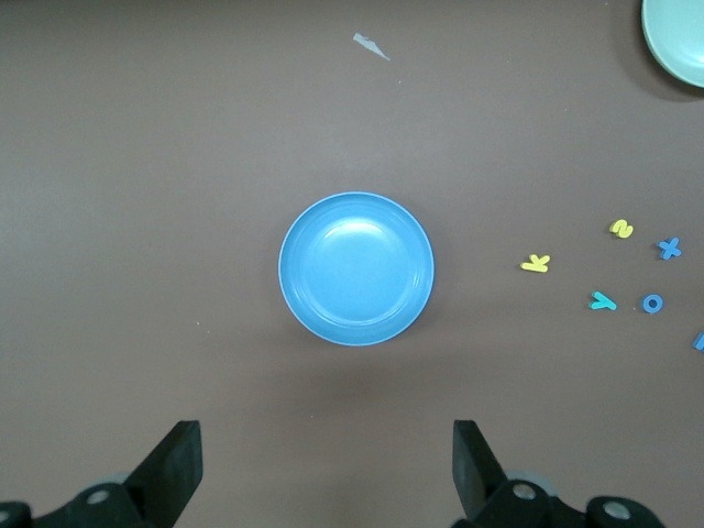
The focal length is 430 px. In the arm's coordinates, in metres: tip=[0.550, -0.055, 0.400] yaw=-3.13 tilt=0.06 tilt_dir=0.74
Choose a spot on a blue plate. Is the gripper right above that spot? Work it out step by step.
Blue plate: at (356, 268)
Where the gripper would land: (362, 276)
Offset right in the picture ≈ -0.006 m
Offset up in the picture ≈ 0.010 m
Picture right, in the arm's axes = (cos(yaw), sin(yaw)) = (cos(-3.13), sin(-3.13)) = (-1.000, -0.012)
Picture up, in the arm's axes = (-sin(yaw), cos(yaw)) = (0.012, -1.000)
Move = offset right × picture right + offset up × picture up = -0.006 × (-1.000, -0.012) + 0.010 × (0.012, -1.000) = (0.006, -0.010) m
Goal = tip + move = (0.550, -0.055) + (0.006, -0.010) = (0.556, -0.065) m
Distance to move = √(0.006² + (-0.010)²) = 0.012 m
Lined up (within 0.02 m)? 0.012 < 0.02, so yes
